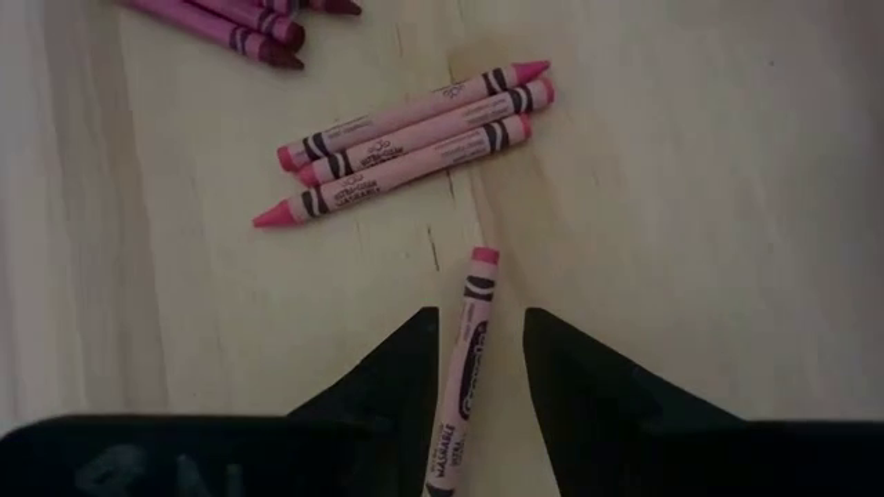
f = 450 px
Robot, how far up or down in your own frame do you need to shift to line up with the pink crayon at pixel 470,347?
down: 1.5 cm
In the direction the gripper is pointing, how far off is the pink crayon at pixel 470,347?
~1.7 cm
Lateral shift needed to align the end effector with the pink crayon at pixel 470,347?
left: 0.3 cm
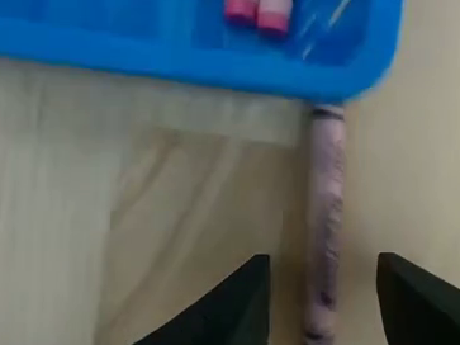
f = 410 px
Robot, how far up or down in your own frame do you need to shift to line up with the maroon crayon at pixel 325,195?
up: 1.7 cm
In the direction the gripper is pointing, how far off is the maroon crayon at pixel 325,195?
~0.8 cm
